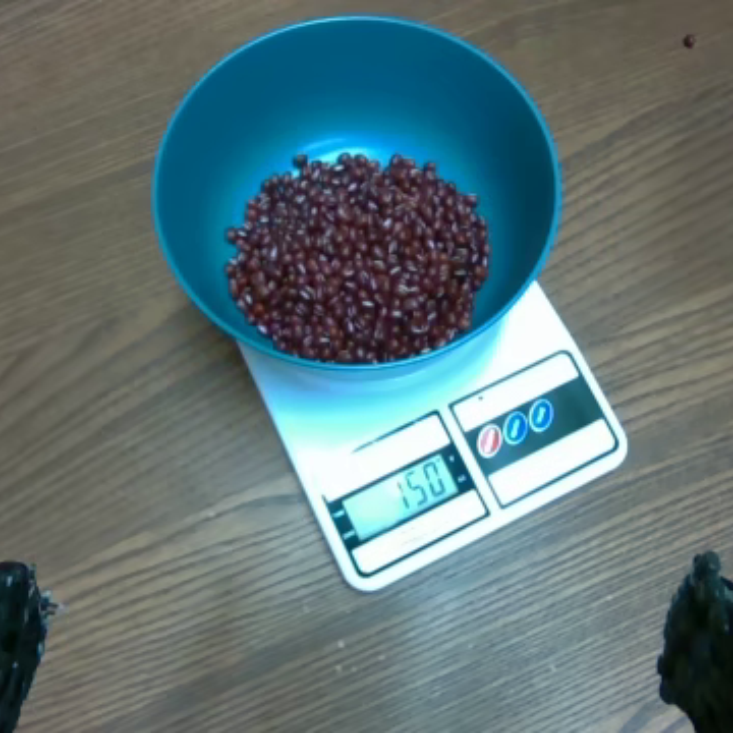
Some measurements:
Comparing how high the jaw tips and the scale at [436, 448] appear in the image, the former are lower.
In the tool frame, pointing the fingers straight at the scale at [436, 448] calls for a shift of 3.4 cm to the right and 10.3 cm down.
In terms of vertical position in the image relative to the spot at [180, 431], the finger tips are further down.
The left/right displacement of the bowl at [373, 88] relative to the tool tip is 0.4 cm to the right.
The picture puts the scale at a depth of 32.0 cm.
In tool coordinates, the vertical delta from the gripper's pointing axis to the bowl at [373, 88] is 5.3 cm up.
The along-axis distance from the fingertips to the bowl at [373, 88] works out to 28.3 cm.
